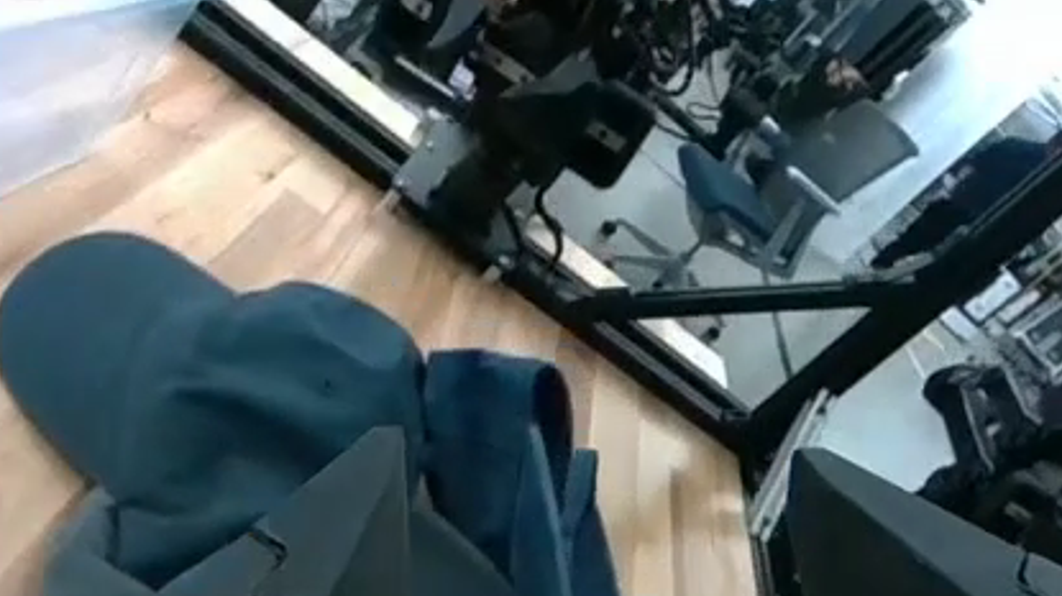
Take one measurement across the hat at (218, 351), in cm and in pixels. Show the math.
Real span ≈ 13.8 cm
Edges: (54, 447), (326, 289)
Apparent span = √((326 − 54)² + (447 − 289)²) = 315 px
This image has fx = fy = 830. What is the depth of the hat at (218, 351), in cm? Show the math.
Distance = focal length × real span / apparent span = 830 × 13.8 / 315 = 36.4 cm
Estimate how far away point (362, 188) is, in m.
0.709
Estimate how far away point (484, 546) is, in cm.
44.2
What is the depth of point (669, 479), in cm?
71.8
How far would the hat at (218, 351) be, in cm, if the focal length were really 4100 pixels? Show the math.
Distance = focal length × real span / apparent span = 4100 × 13.8 / 315 = 179.6 cm
